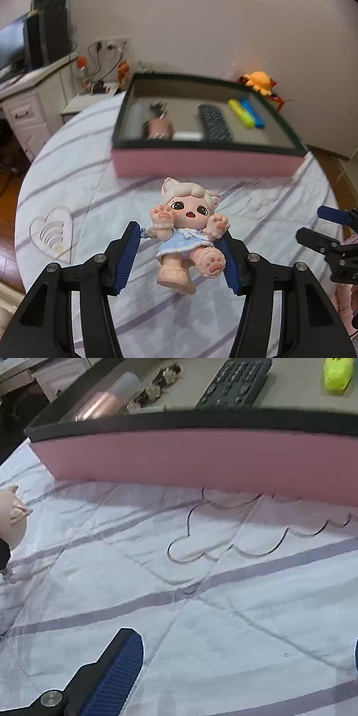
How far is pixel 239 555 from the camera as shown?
161 mm

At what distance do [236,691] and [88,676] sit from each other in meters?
0.066

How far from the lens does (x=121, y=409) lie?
0.250 meters

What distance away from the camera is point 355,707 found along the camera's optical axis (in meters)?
0.097

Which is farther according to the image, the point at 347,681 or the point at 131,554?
the point at 131,554

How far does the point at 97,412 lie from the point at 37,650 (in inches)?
7.08

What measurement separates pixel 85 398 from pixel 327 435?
247mm

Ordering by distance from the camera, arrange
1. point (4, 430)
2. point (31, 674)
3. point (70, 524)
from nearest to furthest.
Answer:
point (31, 674), point (70, 524), point (4, 430)

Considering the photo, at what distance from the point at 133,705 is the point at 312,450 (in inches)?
5.85

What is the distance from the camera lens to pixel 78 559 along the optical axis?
0.205m

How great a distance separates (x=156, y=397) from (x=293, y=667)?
0.271 meters

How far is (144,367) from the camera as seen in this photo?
348 mm

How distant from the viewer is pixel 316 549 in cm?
14.5

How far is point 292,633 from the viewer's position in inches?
4.95

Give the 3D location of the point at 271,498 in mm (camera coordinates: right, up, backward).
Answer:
(53, 22, -175)

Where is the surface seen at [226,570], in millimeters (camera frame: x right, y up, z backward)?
(24, -17, -158)

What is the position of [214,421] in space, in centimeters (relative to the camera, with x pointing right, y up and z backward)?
(1.6, 5.9, -15.4)

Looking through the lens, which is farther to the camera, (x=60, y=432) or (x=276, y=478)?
(x=60, y=432)

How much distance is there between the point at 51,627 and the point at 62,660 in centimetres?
2.5

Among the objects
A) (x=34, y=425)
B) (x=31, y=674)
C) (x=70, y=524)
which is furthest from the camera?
(x=34, y=425)

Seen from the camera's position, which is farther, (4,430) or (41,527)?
(4,430)

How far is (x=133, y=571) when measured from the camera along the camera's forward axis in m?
0.182

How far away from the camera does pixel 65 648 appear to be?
0.167 meters
